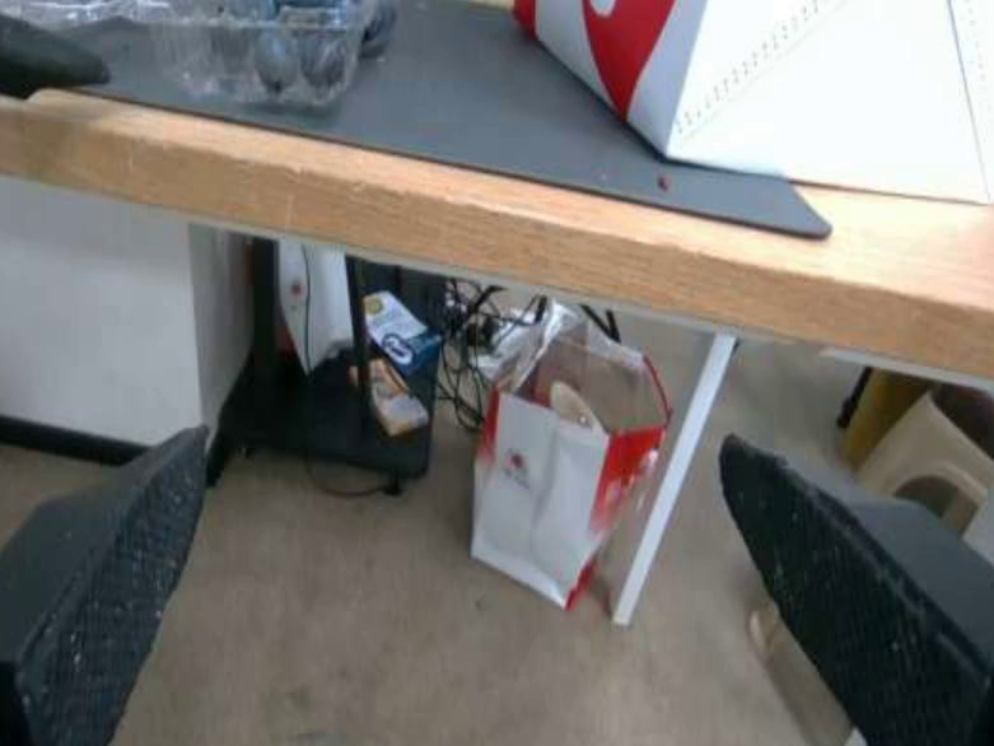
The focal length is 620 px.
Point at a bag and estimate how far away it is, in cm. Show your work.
Pixel: (545, 483)
Edges: (487, 413), (637, 497)
Size in the image = √((637 − 487)² + (497 − 413)²) = 172 px
Physical size ≈ 29.0 cm
Depth = focal length × physical size / size in the image = 620 × 29.0 / 172 = 104.5 cm
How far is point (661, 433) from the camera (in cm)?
105.2
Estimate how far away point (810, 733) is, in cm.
107.1
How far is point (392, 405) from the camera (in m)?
1.317
